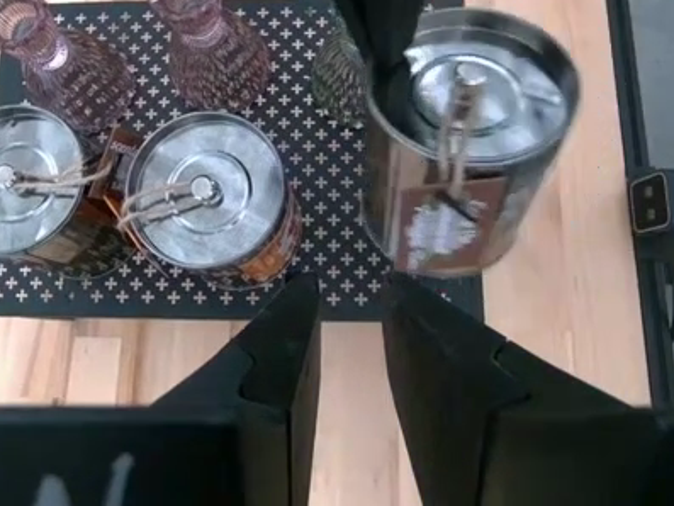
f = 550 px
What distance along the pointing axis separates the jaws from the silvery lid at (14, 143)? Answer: 17cm.
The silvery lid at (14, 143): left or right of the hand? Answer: Left.
